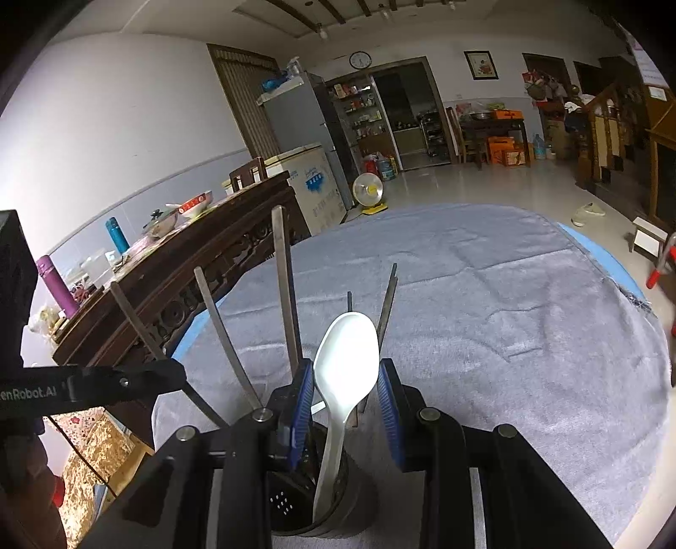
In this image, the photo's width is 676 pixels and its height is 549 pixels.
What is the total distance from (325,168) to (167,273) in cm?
218.6

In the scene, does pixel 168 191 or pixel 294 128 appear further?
pixel 294 128

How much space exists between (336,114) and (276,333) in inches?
128.47

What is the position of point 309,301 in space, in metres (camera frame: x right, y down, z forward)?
(-0.057, 0.005, 0.454)

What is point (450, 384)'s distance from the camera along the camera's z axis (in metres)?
0.24

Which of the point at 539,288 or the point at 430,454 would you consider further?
the point at 539,288

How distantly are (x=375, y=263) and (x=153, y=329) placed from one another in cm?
47.3

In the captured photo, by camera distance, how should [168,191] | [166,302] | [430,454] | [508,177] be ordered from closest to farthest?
[430,454] → [166,302] → [168,191] → [508,177]

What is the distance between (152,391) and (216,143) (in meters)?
2.27

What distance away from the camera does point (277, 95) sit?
2109 mm

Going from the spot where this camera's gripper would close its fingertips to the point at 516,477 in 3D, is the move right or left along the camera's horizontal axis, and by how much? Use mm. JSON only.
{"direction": "right", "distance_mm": 46}

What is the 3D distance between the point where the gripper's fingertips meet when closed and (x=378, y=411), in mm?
140

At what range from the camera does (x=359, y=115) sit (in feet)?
11.60

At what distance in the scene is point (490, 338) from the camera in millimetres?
262

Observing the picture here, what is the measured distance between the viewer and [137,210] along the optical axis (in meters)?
1.10

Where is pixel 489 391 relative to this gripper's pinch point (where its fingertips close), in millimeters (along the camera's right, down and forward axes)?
(142, 54, 83)

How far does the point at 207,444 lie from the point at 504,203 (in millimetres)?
2540

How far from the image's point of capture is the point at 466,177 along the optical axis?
2.78 metres

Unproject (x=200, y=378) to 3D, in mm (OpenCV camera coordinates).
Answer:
(-235, 133, 372)

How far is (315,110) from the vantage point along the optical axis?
2185 millimetres

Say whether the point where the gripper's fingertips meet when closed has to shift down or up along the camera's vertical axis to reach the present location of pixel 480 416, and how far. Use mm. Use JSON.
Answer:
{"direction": "down", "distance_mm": 72}

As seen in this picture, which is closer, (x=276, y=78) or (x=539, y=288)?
(x=539, y=288)

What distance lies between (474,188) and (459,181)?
429mm

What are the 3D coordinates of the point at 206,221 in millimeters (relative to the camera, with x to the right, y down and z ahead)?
(-342, -195, 572)

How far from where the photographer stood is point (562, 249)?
32.4 cm

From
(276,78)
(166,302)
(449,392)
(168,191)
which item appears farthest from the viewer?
(276,78)

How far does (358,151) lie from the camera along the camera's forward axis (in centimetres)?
338.3
